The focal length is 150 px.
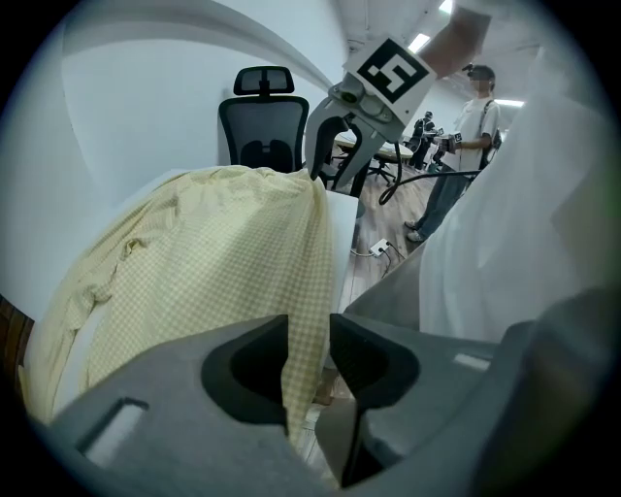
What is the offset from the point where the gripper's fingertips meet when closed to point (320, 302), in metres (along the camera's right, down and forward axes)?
(0.001, 0.000, 0.020)

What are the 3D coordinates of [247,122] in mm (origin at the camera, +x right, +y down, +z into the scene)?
(-366, -711, 671)

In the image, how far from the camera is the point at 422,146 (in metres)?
2.653

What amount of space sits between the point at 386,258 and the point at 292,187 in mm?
1176

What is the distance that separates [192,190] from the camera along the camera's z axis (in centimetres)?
22.6

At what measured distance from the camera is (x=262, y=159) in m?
0.800

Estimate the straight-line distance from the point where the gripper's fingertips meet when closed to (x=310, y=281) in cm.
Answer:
4.0

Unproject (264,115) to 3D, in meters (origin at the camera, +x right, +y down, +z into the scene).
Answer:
(-0.272, -0.761, 0.673)

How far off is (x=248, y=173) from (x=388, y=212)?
5.854 feet

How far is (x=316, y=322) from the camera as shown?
4.76 inches

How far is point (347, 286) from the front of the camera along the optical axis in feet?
3.288

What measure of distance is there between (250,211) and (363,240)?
48.81 inches

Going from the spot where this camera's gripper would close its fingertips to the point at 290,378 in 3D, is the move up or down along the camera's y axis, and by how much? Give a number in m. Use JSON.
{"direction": "down", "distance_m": 0.056}

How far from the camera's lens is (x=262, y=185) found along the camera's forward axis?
258 mm

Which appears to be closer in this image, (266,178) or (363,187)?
(266,178)

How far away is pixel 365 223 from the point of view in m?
1.464

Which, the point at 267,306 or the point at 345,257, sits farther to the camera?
the point at 345,257

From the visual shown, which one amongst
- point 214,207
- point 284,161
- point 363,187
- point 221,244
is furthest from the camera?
point 363,187

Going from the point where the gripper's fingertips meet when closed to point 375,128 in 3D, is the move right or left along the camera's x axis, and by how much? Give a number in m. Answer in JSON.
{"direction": "right", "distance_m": 0.072}

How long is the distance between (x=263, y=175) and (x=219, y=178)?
98mm

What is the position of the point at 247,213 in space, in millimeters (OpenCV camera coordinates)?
(-93, -47, 204)

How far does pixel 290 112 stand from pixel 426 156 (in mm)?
4151

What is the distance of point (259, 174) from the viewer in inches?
11.55

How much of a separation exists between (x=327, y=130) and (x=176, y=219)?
255 millimetres

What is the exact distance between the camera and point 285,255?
16.2cm

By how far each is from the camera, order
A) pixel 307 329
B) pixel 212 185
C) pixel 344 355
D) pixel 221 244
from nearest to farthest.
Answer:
pixel 344 355, pixel 307 329, pixel 221 244, pixel 212 185

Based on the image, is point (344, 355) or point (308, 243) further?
point (308, 243)
